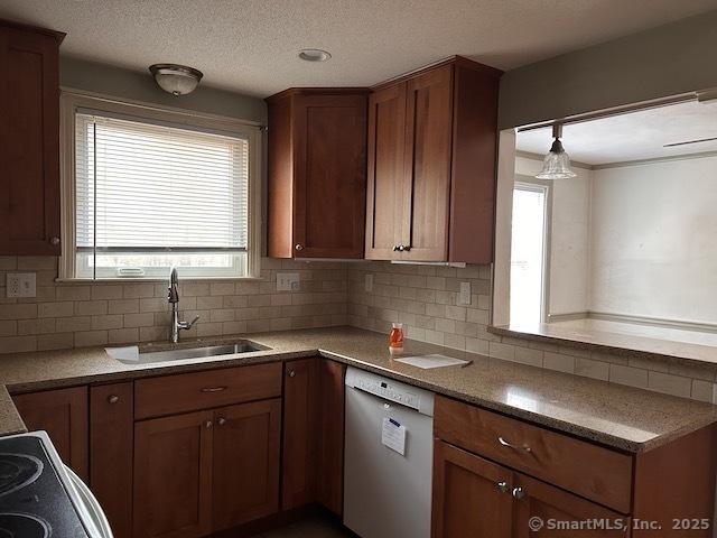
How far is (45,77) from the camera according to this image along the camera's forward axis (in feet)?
7.27

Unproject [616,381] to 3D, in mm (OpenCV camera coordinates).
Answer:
(1037, 452, 2184)

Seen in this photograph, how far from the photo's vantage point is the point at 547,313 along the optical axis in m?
4.72

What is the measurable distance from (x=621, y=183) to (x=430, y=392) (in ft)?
12.4

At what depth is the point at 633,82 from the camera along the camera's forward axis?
2.11 metres

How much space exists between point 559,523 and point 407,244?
142 cm

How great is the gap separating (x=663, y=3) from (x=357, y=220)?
66.5 inches

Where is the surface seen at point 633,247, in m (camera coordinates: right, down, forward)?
(2.50, -0.20, 4.94)

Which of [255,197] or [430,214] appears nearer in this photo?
[430,214]

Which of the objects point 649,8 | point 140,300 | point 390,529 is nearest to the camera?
point 649,8

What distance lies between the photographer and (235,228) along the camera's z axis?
318 centimetres

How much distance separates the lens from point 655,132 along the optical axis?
3.77 m

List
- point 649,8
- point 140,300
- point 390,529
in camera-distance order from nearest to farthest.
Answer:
point 649,8
point 390,529
point 140,300

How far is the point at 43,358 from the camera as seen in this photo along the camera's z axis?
2.39 metres

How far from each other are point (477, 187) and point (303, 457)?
1.58 m

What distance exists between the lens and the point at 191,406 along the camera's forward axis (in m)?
2.37

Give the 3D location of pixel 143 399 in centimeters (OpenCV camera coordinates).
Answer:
(-89, 54, 225)

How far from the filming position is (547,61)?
2.41m

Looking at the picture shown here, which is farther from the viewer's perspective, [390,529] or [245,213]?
[245,213]

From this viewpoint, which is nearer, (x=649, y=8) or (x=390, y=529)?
(x=649, y=8)

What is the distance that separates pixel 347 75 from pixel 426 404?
5.42 ft

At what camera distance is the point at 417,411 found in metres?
2.16

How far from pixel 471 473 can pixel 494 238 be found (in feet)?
3.80
